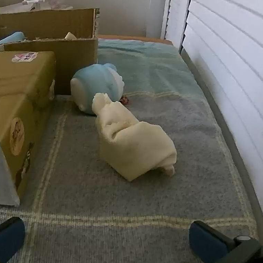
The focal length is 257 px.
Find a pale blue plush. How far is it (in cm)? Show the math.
Pixel: (97, 86)
Endpoints: (72, 97), (120, 75)
Span in the image = √((120 - 72)² + (97 - 75)²) = 53 px
True span ≈ 4.8 cm
Depth = focal length × true span / span in the image = 257 × 4.8 / 53 = 23.3 cm
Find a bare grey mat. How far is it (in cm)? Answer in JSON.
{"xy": [116, 195], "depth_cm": 17.4}
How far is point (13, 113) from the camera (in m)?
0.143
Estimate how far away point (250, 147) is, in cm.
20.6
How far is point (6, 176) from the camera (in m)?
0.143
